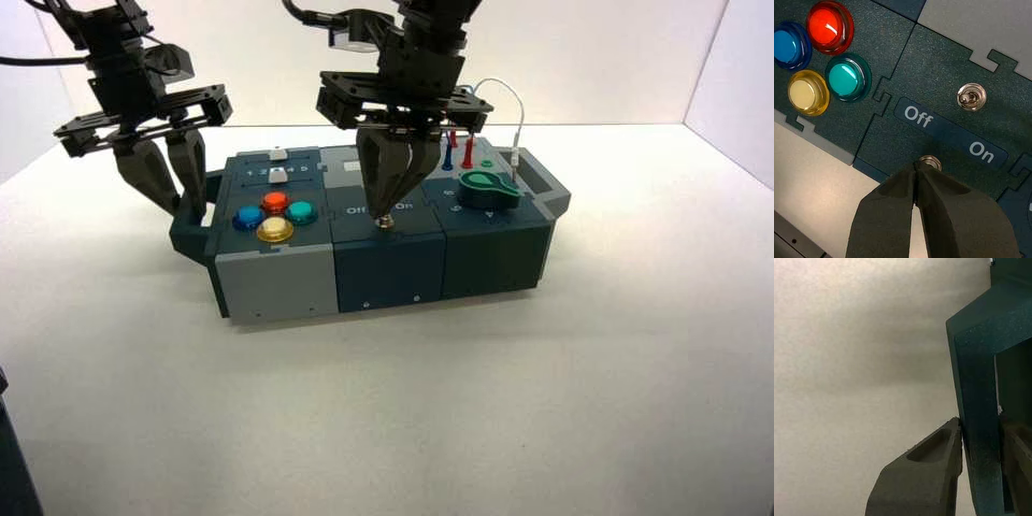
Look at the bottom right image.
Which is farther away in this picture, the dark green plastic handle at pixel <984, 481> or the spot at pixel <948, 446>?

The dark green plastic handle at pixel <984, 481>, I'd say.

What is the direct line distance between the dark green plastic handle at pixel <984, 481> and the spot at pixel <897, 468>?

It's about 5.7 centimetres.

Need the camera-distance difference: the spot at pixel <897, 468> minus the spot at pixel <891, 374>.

Looks like -12.1 centimetres.

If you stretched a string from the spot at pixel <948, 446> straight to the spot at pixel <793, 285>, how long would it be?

Estimated: 13.7 centimetres.

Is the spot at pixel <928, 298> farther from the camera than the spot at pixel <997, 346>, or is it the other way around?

The spot at pixel <928, 298> is further away.

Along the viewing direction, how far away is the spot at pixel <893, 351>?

Looks like 19.8 centimetres.

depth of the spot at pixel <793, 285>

The spot at pixel <793, 285> sits about 17.8 centimetres away.

